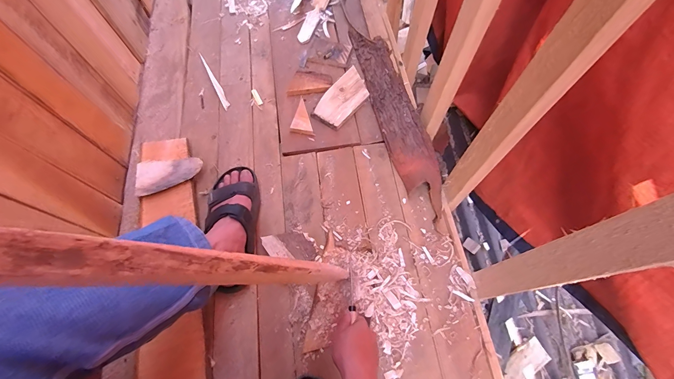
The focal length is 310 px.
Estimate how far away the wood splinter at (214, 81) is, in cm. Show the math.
Edge pixels: (201, 53), (227, 109)
Real size ≈ 17.1 cm
Size in the image = √((227 - 201)² + (109 - 53)²) = 62 px
Depth = focal length × real size / size in the image = 310 × 17.1 / 62 = 85.5 cm
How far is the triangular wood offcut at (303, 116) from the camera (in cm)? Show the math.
Edge pixels: (301, 97), (312, 136)
Real size ≈ 10.2 cm
Size in the image = √((312 - 301)² + (136 - 97)²) = 41 px
Depth = focal length × real size / size in the image = 310 × 10.2 / 41 = 77.1 cm
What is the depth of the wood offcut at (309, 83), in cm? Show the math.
Edge pixels: (289, 85), (333, 82)
Real size ≈ 11.8 cm
Size in the image = √((333 - 289)² + (85 - 82)²) = 44 px
Depth = focal length × real size / size in the image = 310 × 11.8 / 44 = 83.1 cm
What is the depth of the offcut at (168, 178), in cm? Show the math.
Edge pixels: (135, 173), (202, 167)
Real size ≈ 15.2 cm
Size in the image = √((202 - 135)² + (173 - 167)²) = 67 px
Depth = focal length × real size / size in the image = 310 × 15.2 / 67 = 70.3 cm
